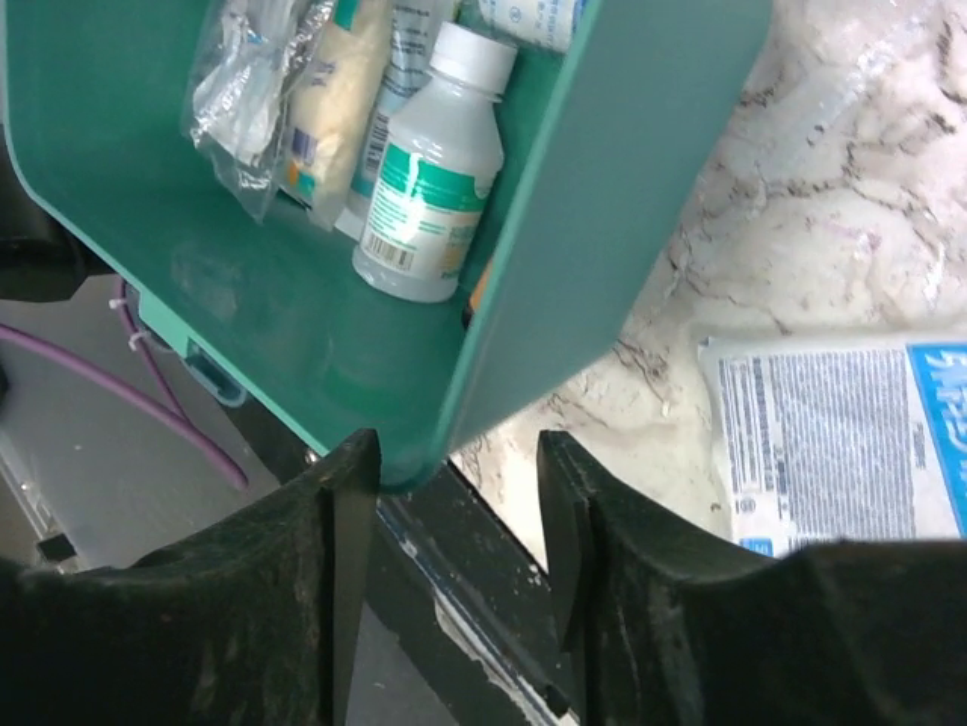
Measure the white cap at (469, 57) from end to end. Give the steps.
True span ≈ 2.8 cm
Edges: (436, 44), (510, 73)
Span in the image = √((510 - 436)² + (73 - 44)²) = 79 px
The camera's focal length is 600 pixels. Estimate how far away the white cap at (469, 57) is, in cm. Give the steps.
Distance from the camera = focal length · true span / span in the image = 600 · 2.8 / 79 = 21.3 cm
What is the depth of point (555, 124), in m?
0.105
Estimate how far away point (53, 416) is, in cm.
59.6
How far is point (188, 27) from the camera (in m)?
0.242
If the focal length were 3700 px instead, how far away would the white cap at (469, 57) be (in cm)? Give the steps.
Distance from the camera = focal length · true span / span in the image = 3700 · 2.8 / 79 = 131.1 cm
